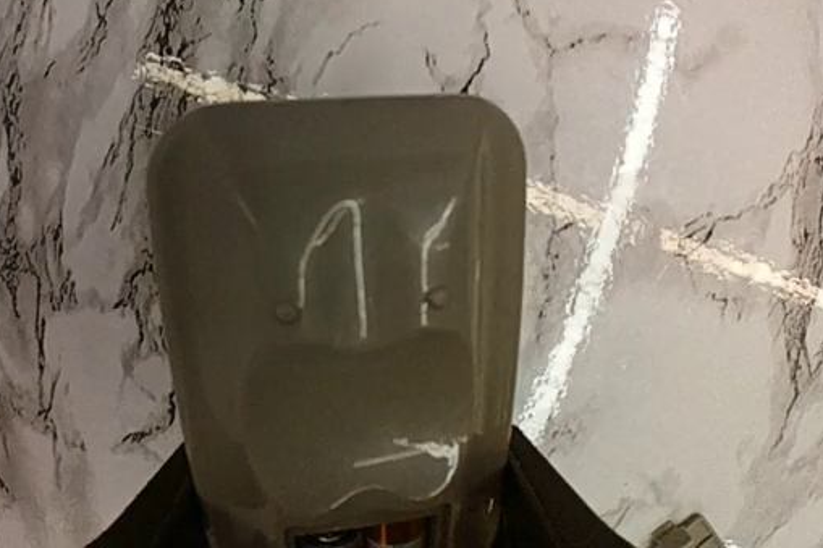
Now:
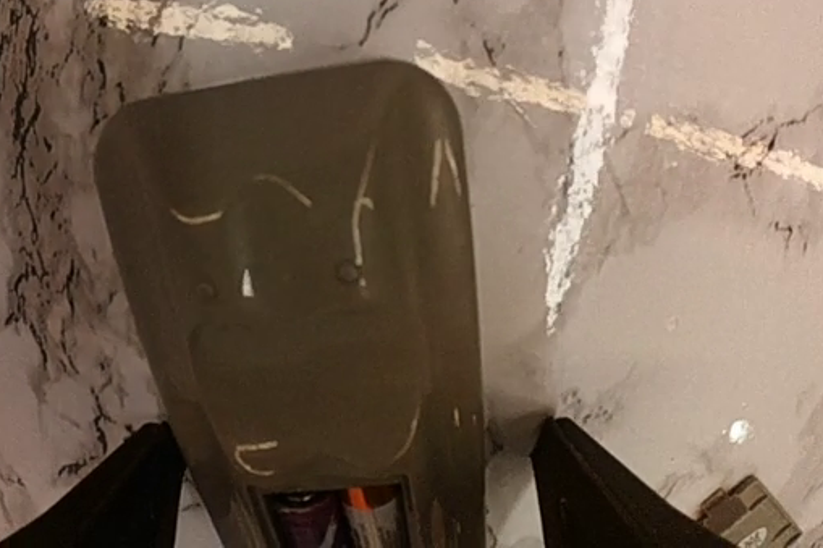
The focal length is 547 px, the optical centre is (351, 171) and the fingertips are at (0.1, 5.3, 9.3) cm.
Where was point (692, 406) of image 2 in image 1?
[644, 437]
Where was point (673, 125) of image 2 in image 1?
[630, 213]
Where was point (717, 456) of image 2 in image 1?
[665, 488]
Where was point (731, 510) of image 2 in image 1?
[679, 541]
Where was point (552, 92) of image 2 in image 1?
[543, 184]
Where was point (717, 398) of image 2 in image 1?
[666, 433]
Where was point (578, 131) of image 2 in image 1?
[558, 212]
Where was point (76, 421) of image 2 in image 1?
[153, 393]
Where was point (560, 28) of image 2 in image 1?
[553, 140]
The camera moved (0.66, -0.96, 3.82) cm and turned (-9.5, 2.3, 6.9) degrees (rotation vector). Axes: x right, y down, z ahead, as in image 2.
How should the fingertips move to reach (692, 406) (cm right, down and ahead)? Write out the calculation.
In image 1: (644, 437)
Lens distortion: large, but it has little effect on this depth
With the camera's turn undone = (644, 437) rotated by (9.5, -2.3, -6.9) degrees = (623, 296)
Parallax in y = 296 - 406 = -110 px
Pixels from centre = 296 - 171 = 125 px
Depth = (focal length × move down - pixels from centre × move ahead) / parallax = (547 × (-0.96) - 125 × 3.82) / (-110) = (-525.12 - 477.5) / (-110) = -1002.62 / (-110) = 9.1 cm
Right of the camera ≈ 7.1 cm
Down from the camera ≈ 4.9 cm
Offset = (right, down, depth) - fingertips = (7.1, 4.9, 9.1) - (0.1, 5.3, 9.3) = (7.0, -0.4, -0.2) cm
Between the fingers? no
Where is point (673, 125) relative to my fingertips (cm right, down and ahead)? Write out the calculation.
In image 1: (630, 213)
Lens distortion: large, but it has little effect on this depth
With the camera's turn undone = (630, 213) rotated by (9.5, -2.3, -6.9) degrees = (602, 90)
Parallax in x = 602 - 673 = -71 px
Pixels from centre = 602 - 351 = 251 px
Depth = (focal length × move right - pixels from centre × move ahead) / parallax = (547 × 0.66 - 251 × 3.82) / (-71) = (361.02 - 958.82) / (-71) = -597.8 / (-71) = 8.4 cm
Right of the camera ≈ 5.6 cm
Down from the camera ≈ -0.8 cm
Offset = (right, down, depth) - fingertips = (5.6, -0.8, 8.4) - (0.1, 5.3, 9.3) = (5.5, -6.1, -0.9) cm
Between the fingers? no
